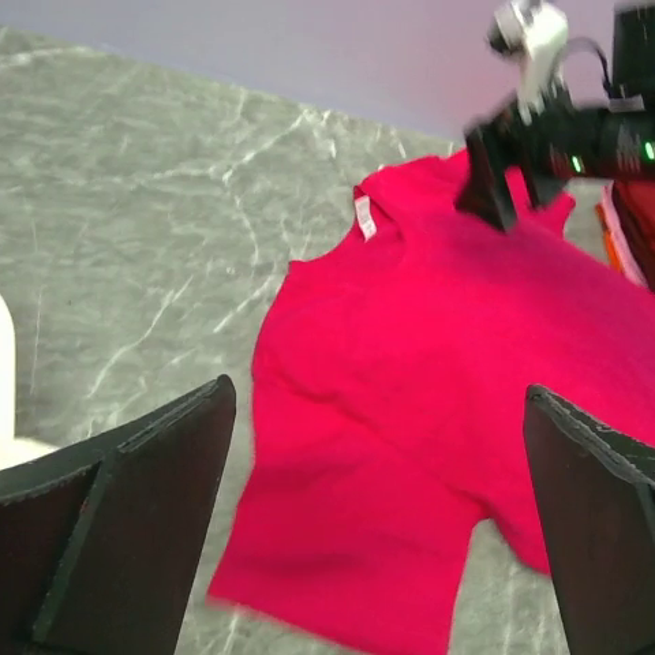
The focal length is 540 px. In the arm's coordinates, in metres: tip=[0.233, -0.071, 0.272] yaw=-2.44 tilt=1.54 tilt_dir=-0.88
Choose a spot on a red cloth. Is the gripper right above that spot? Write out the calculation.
Red cloth: at (403, 347)
Going straight down, the gripper lands at: (221, 582)
Error right in the picture ≈ 0.115 m
Error up in the picture ≈ 0.207 m
Picture right, in the arm's axes = (cos(yaw), sin(yaw)) = (cos(-2.44), sin(-2.44)) = (-0.764, -0.645)
Picture up, in the arm's axes = (-sin(yaw), cos(yaw)) = (0.645, -0.764)
Move = error right * picture right + error up * picture up = 0.115 * (-0.764, -0.645) + 0.207 * (0.645, -0.764) = (0.046, -0.232) m
New position = tip + move = (0.233, -0.071) + (0.046, -0.232) = (0.279, -0.303) m
Distance to move = sqrt(0.046^2 + (-0.232)^2) = 0.237 m
Lined up (within 0.02 m)? 0.237 >= 0.02, so no
